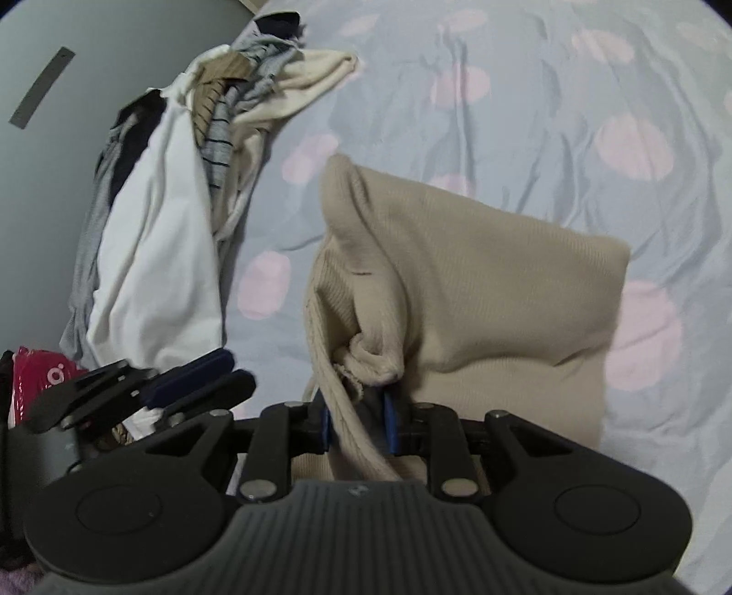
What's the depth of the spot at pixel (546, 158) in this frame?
8.3 in.
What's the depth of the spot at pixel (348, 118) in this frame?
12.9 in.
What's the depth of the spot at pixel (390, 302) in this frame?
4.7 in.
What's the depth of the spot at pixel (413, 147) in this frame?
10.8 in.
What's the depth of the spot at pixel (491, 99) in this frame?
9.7 in.
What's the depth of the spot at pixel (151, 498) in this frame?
1.9 in.
